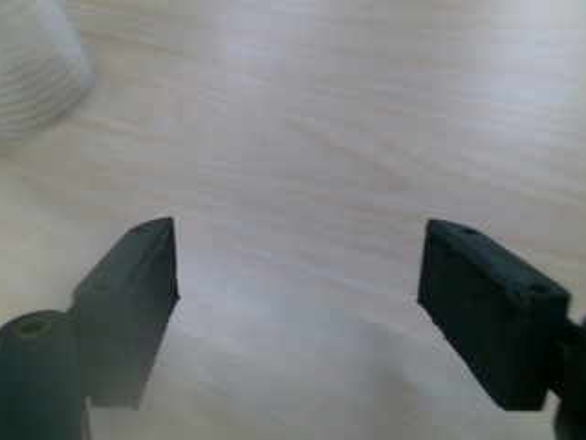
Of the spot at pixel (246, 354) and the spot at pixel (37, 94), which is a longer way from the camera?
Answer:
the spot at pixel (37, 94)
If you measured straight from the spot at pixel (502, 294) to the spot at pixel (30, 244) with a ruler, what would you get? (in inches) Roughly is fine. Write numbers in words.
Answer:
six inches
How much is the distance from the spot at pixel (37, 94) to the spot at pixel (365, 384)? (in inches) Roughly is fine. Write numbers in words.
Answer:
seven inches
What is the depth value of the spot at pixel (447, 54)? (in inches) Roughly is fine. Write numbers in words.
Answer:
eight inches
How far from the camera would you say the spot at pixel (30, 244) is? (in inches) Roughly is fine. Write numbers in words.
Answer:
six inches
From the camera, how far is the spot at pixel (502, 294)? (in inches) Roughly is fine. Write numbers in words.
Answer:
three inches
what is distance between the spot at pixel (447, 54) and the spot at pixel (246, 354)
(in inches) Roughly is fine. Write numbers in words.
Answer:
seven inches
